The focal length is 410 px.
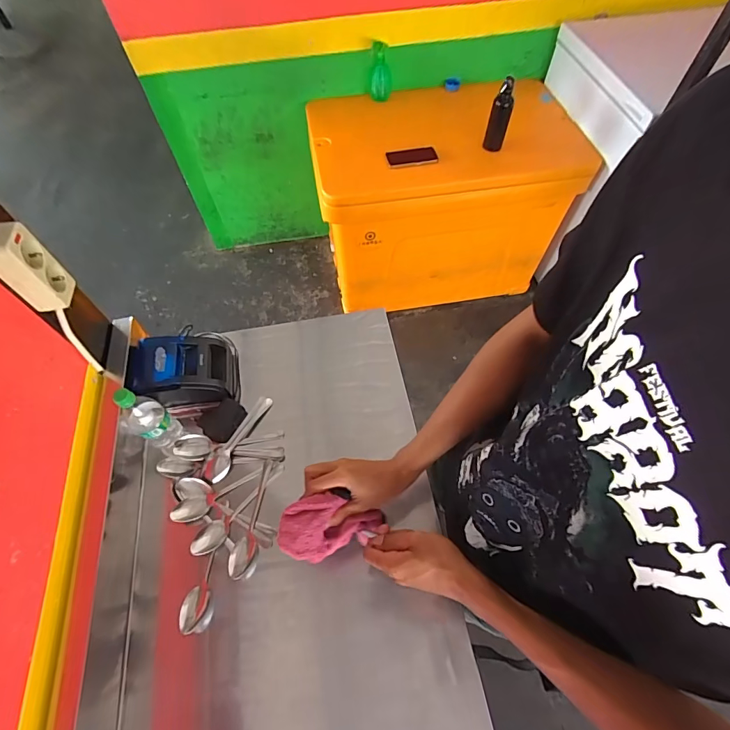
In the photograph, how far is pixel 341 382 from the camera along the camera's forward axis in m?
0.888

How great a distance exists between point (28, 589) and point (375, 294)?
148.0cm

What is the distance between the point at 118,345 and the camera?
30.64 inches

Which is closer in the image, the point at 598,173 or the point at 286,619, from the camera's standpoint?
the point at 286,619

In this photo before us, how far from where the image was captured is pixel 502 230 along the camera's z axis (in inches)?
62.65

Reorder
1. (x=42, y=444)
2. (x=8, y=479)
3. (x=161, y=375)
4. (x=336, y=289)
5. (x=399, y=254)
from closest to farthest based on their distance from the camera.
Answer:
1. (x=8, y=479)
2. (x=42, y=444)
3. (x=161, y=375)
4. (x=399, y=254)
5. (x=336, y=289)

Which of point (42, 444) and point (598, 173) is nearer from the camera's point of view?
point (42, 444)

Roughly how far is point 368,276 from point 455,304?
524 millimetres

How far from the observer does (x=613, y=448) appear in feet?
0.877

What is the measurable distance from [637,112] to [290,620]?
159.2cm

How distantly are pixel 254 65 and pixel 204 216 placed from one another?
0.758m

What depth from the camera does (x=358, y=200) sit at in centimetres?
134.6

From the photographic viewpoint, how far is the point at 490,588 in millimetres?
419

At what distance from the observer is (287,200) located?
78.38 inches

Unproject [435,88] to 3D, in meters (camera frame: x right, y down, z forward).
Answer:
(0.295, -1.154, 1.700)

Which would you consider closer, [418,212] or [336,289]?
[418,212]

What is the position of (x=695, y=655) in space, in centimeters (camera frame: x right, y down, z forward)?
(18.5, 16.3, 22.8)

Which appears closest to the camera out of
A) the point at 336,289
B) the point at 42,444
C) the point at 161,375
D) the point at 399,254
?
the point at 42,444

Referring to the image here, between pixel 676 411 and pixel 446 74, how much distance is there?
1886 millimetres

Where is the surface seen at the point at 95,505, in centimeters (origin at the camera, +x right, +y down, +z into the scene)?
(-45.4, 23.7, 68.7)

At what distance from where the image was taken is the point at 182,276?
2.114 metres

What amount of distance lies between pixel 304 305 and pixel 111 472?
54.76 inches

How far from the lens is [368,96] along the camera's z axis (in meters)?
1.623
